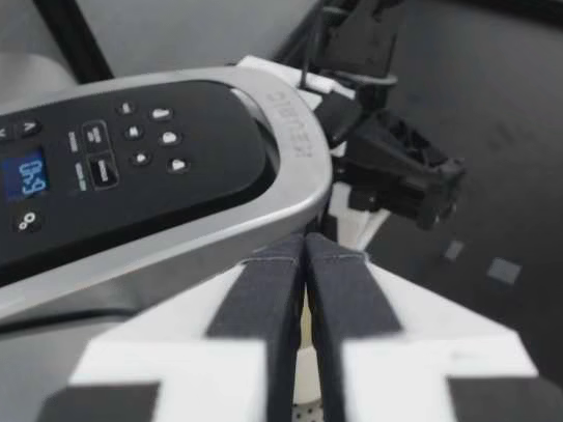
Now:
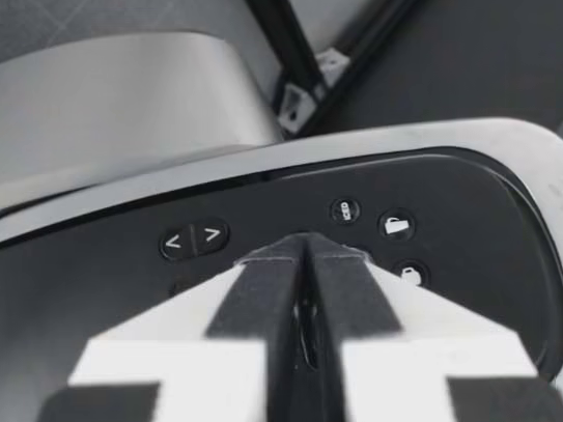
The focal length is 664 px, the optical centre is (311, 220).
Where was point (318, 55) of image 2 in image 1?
hidden
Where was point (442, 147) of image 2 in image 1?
[196, 80]
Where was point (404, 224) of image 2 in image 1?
[166, 113]
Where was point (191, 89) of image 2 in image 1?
[29, 84]
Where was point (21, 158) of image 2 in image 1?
out of view
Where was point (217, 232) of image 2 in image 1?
[33, 125]
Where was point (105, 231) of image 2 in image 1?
out of view
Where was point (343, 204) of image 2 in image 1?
[125, 106]
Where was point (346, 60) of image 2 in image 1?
hidden
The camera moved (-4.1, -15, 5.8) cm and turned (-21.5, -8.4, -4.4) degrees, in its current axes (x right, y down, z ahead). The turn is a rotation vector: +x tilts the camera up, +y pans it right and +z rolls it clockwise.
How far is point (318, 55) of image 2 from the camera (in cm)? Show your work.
Match in image 1: hidden, so can't triangulate
Estimated depth ≈ 50.7 cm
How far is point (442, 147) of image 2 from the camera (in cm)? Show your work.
Match in image 1: (196, 80)
Lens distortion: small
Corrected for the turn = (196, 80) rotated by (21.5, 8.4, 4.4) degrees = (308, -220)
Disparity in y = -220 - 147 = -367 px
Pixels from centre = -220 - 220 = -440 px
Depth = (focal length × move down - pixels from centre × move ahead) / disparity = (664 × (-15) - (-440) × 5.8) / (-367) = (-9960 - (-2552)) / (-367) = -7408 / (-367) = 20.2 cm
